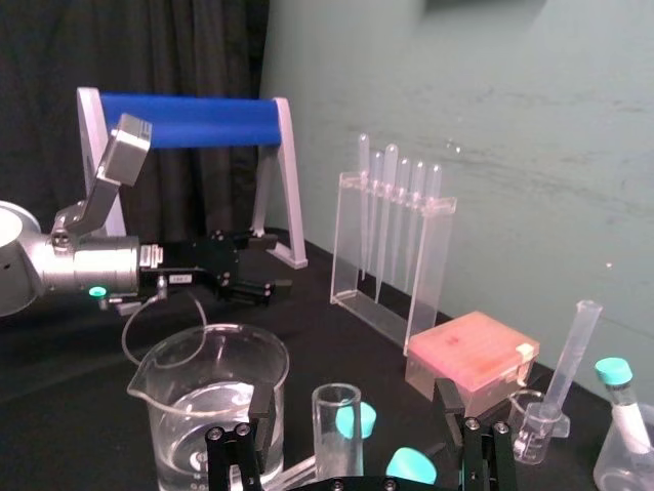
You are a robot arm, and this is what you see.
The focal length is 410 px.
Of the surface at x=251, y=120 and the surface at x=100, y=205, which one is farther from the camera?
The surface at x=251, y=120

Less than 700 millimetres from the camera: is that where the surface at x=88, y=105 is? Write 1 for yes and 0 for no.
1

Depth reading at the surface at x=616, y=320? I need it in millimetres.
Roughly 633 millimetres

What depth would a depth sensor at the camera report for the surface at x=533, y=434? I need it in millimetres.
Roughly 329 millimetres

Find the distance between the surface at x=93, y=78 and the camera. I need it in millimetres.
Roughly 1022 millimetres

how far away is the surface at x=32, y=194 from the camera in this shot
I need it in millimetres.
Roughly 1046 millimetres

